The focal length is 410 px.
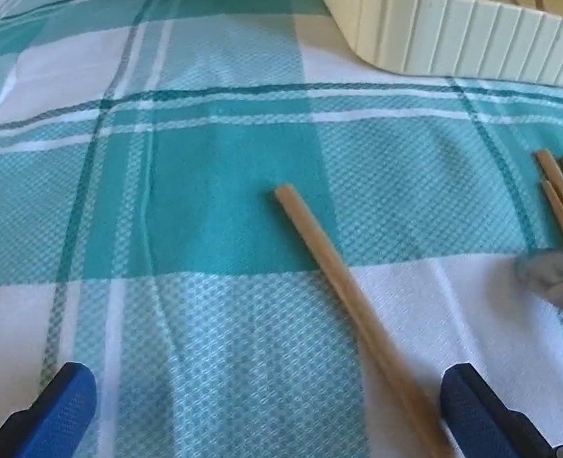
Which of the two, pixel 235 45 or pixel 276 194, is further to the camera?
pixel 235 45

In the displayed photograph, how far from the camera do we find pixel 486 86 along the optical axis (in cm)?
19.6

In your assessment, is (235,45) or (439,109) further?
(235,45)

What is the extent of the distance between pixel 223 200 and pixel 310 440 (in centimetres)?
8.6

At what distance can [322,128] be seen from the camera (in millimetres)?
170

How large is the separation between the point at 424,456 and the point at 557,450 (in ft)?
0.141

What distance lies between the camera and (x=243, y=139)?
0.542 feet

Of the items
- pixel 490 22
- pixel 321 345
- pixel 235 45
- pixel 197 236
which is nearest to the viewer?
pixel 321 345

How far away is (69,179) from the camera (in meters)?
0.154

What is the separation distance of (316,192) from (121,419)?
100 millimetres

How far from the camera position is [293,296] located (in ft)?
0.413

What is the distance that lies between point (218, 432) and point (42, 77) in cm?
21.4

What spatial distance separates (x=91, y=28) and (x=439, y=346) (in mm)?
269

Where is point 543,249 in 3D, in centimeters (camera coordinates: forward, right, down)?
(13.3, 9.8, 0.6)

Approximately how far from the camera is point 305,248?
13.6cm

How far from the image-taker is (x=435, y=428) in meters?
0.101

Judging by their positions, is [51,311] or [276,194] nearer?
[51,311]

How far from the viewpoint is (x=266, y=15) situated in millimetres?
231

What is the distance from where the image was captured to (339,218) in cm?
14.3

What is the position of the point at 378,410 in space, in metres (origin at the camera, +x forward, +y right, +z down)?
(0.105, 0.027, 0.050)

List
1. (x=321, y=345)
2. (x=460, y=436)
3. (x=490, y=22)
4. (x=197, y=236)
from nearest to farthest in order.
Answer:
(x=460, y=436) < (x=321, y=345) < (x=197, y=236) < (x=490, y=22)

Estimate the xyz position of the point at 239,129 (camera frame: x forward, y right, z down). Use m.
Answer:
(0.169, -0.017, -0.041)
